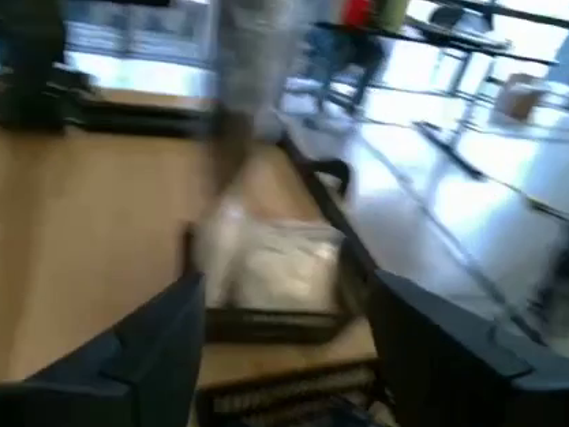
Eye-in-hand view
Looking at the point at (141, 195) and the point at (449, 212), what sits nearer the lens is the point at (141, 195).
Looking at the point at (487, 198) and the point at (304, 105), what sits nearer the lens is the point at (487, 198).
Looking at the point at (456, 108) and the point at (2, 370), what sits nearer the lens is the point at (2, 370).
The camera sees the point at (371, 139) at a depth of 321 cm.
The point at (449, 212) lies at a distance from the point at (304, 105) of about 132 cm.
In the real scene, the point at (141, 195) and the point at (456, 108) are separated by 404 cm, point to point.
